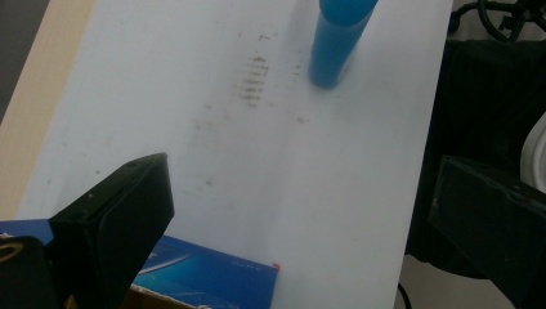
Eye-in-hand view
Operator: Estimate how far from the lens the spot at (x=304, y=139) is. Use a full sentence.
Robot: In camera coordinates, the spot at (x=304, y=139) has a depth of 366 mm.
Operator: Checking: how far is the spot at (x=285, y=233) from the spot at (x=137, y=140)? Use a full sentence.
Robot: Measured point to point, the spot at (x=285, y=233) and the spot at (x=137, y=140) are 234 mm apart.
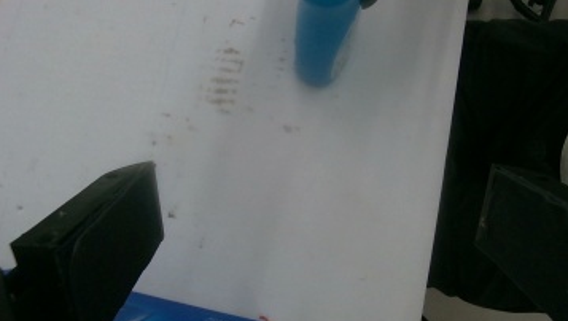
Operator: Estimate how far from the lens the spot at (x=91, y=139) is. Use a full sentence.
Robot: In camera coordinates, the spot at (x=91, y=139) has a depth of 356 mm.
Operator: Checking: how far is the spot at (x=91, y=139) from the spot at (x=217, y=92)? Use a full sentence.
Robot: Measured point to point, the spot at (x=91, y=139) and the spot at (x=217, y=92) are 138 mm apart.
